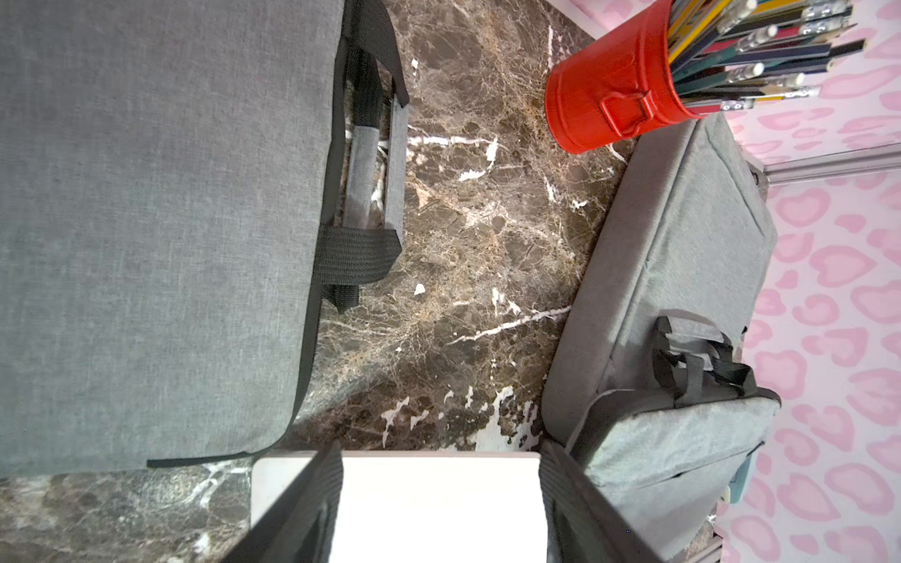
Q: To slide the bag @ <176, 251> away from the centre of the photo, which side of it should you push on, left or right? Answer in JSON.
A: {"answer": "right"}
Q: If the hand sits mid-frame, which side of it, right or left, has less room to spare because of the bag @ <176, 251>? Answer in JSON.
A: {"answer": "left"}
